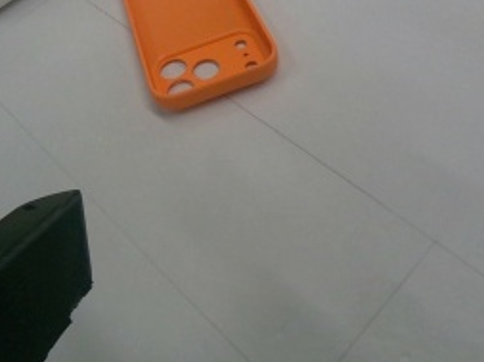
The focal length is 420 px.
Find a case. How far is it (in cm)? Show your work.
Pixel: (194, 27)
Opposite edges: (134, 38), (249, 2)
Apparent span = √((249 - 134)² + (38 - 2)²) = 121 px
Actual span ≈ 7.7 cm
Distance from the camera = focal length · actual span / apparent span = 420 · 7.7 / 121 = 26.7 cm
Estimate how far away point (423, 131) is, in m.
0.211
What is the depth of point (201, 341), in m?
0.176
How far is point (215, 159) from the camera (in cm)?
21.8
